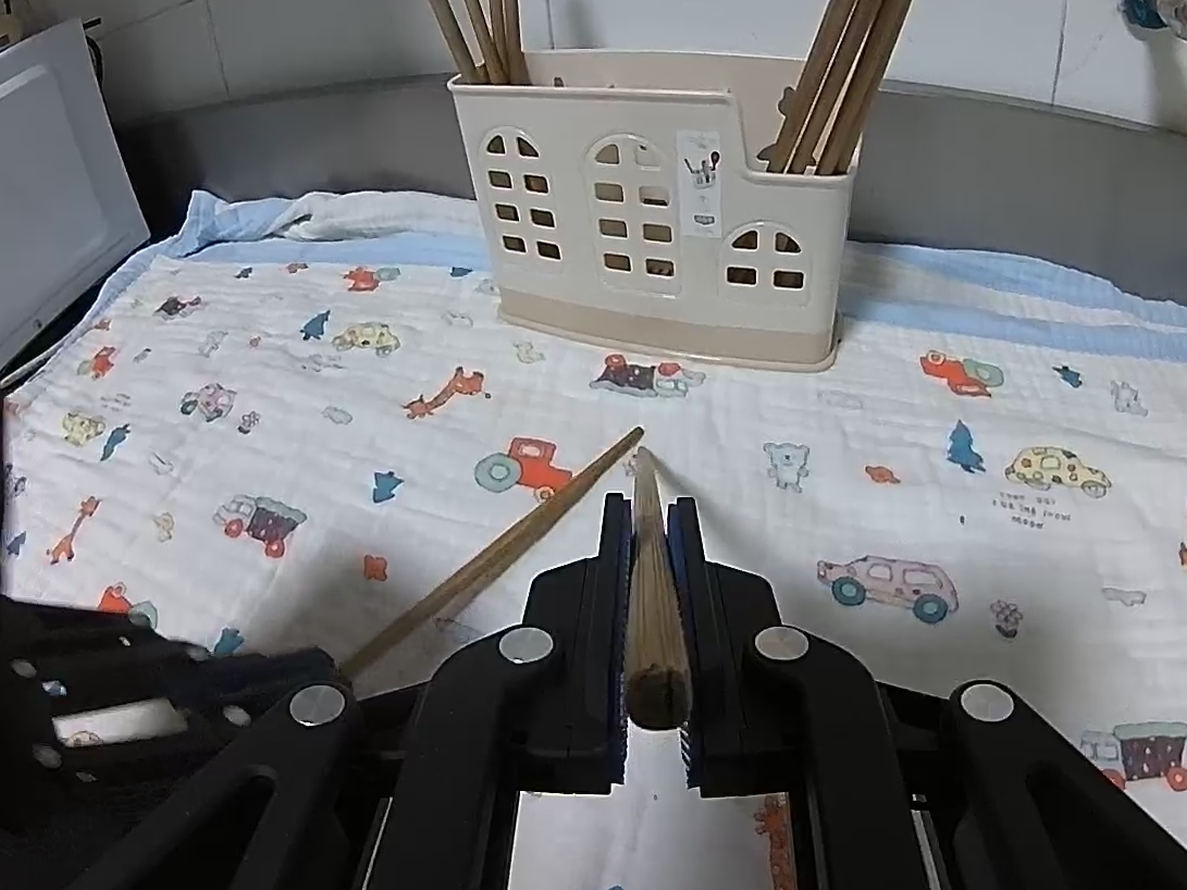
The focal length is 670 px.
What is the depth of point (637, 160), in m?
0.288
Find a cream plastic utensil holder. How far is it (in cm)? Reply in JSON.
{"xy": [632, 214], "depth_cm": 30.8}
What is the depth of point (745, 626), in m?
0.084
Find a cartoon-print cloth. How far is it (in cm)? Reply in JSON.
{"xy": [1159, 519], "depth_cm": 23.1}
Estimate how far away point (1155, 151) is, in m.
0.318
